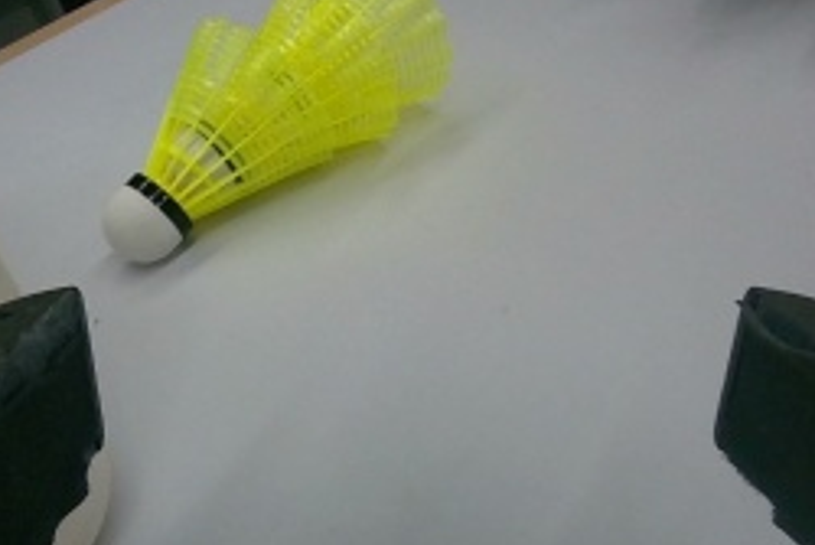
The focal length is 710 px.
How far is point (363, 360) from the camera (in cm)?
19.7
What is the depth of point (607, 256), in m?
0.21
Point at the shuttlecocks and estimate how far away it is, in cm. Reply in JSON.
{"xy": [301, 96], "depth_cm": 24.8}
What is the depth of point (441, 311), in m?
0.21
